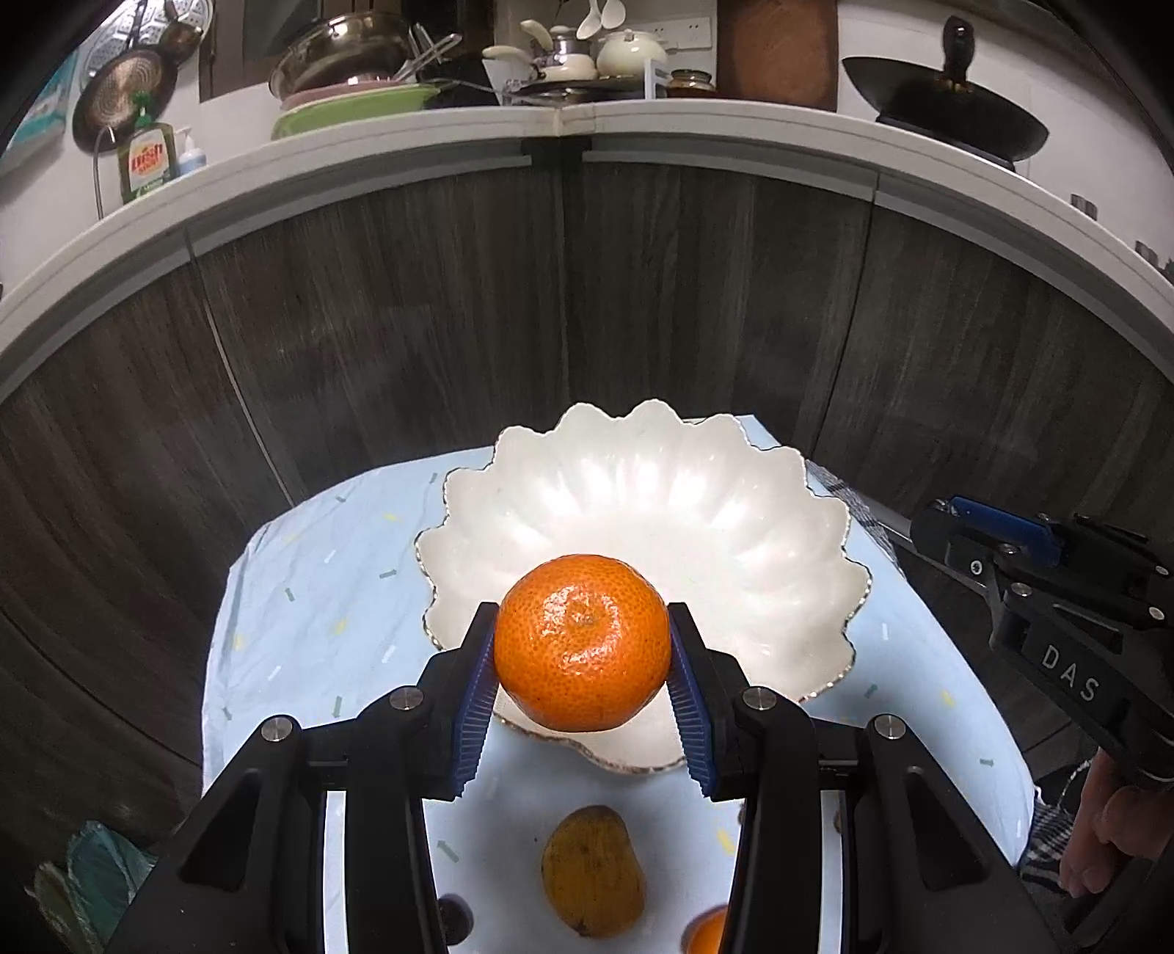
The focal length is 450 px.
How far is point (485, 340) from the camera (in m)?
0.542
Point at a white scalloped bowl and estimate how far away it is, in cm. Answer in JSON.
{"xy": [661, 478], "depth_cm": 37.3}
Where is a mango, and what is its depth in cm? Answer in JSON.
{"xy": [593, 870], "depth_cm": 16.1}
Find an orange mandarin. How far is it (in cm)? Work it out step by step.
Pixel: (584, 643)
Edge pixels: (494, 643), (671, 643)
Span in the image = 671 - 494 = 177 px
Real span ~ 3.9 cm
Depth = focal length * real span / span in the image = 450 * 3.9 / 177 = 9.9 cm
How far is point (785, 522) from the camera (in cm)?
31.9
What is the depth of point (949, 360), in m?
0.301
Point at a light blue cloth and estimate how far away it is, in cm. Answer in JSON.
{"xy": [309, 610], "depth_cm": 30.1}
